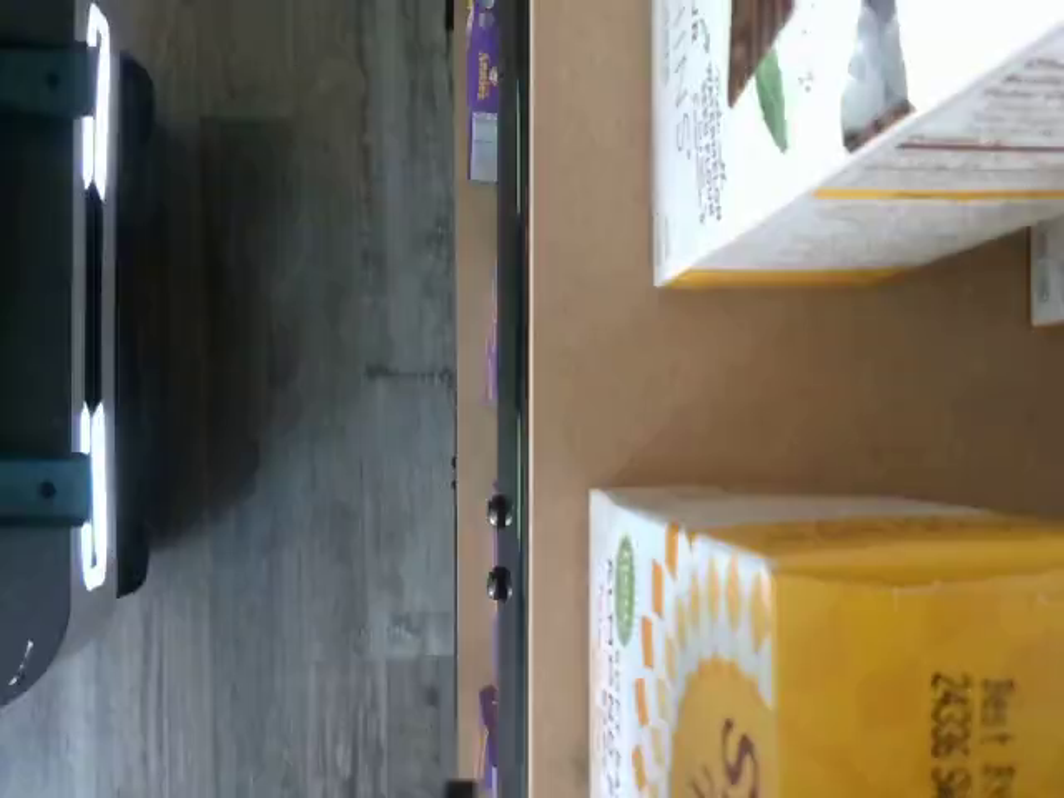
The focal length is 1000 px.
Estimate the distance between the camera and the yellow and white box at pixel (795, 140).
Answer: 144 millimeters
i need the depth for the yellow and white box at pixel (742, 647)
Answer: 114 millimeters
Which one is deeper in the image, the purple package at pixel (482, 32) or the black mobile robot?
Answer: the purple package
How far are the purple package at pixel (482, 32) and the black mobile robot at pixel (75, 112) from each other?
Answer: 266 millimeters
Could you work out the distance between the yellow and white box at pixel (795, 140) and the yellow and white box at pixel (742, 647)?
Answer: 74 millimeters
